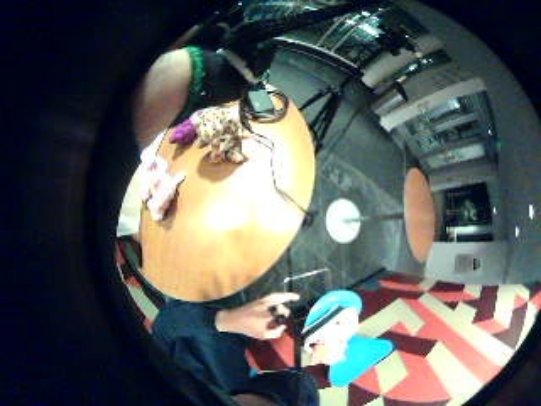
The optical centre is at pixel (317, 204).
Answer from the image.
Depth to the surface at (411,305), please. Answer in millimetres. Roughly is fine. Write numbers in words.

one thousand one hundred twelve millimetres

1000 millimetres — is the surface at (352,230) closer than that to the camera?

no

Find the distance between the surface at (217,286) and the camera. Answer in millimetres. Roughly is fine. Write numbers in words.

two hundred fifty-nine millimetres

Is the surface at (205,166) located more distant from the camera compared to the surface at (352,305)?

no

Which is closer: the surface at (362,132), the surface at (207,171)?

the surface at (207,171)

